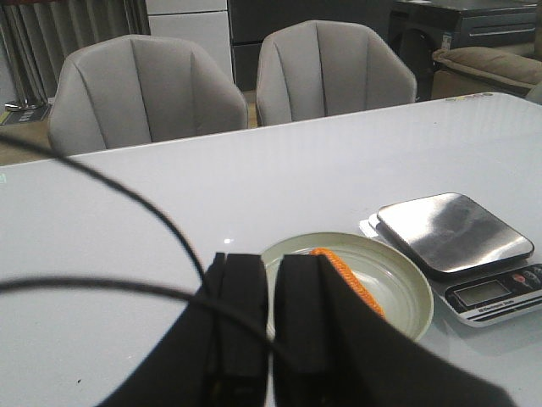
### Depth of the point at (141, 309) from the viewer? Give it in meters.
roughly 0.473 meters

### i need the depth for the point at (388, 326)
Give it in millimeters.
roughly 77 millimeters

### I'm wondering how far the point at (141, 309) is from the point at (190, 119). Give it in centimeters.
roughly 75.7 centimeters

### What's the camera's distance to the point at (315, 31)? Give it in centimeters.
roughly 125.7 centimeters

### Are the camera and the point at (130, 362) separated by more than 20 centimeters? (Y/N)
Y

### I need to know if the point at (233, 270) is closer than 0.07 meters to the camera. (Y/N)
N

